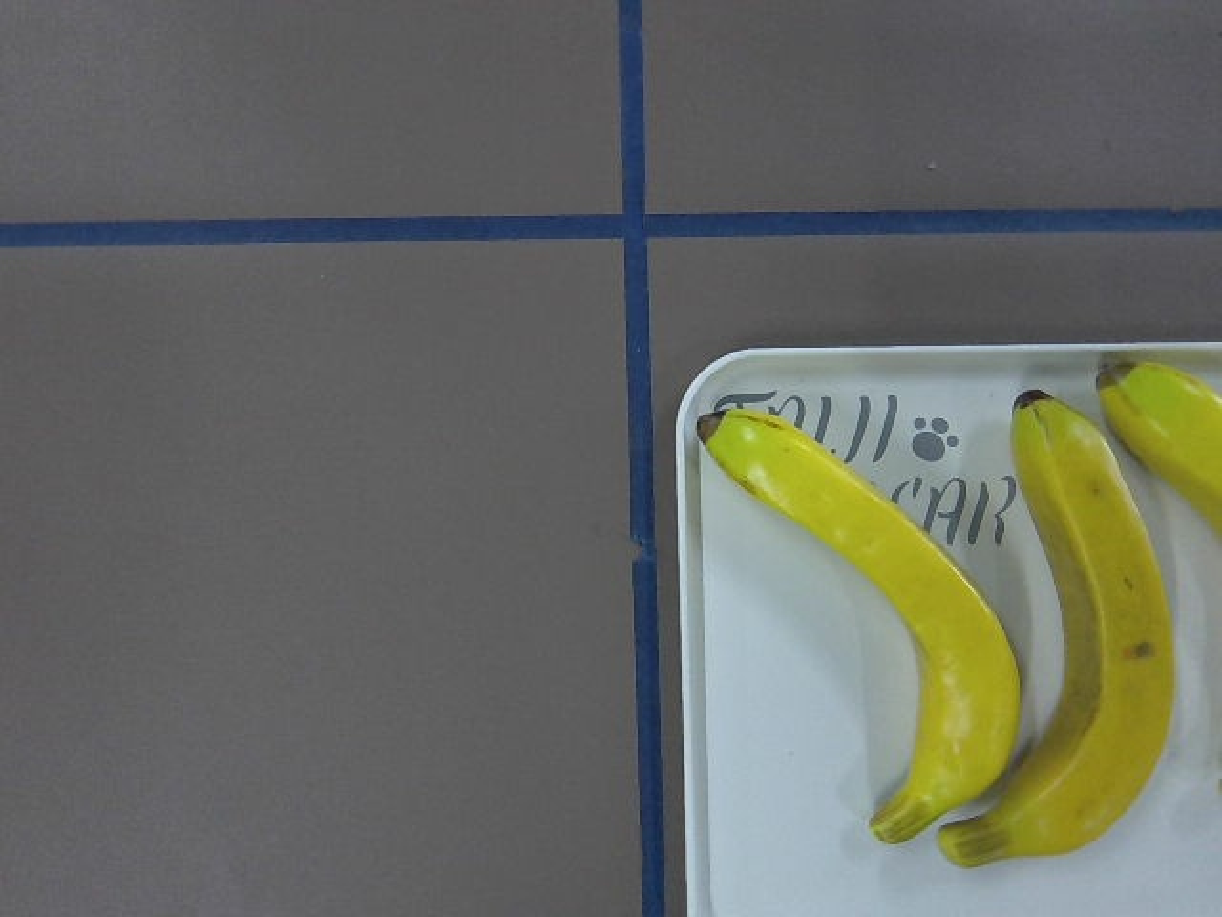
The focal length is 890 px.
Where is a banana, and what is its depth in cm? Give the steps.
Position in the image: (1093, 763)
Endpoints: (1040, 854), (1111, 453)
Apparent span = sqrt((1111 - 1040)**2 + (854 - 453)**2) = 407 px
Real span ~ 16.3 cm
Depth = focal length * real span / apparent span = 890 * 16.3 / 407 = 35.6 cm
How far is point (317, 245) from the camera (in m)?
0.369
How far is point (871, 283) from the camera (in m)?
0.380
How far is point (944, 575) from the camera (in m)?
0.344
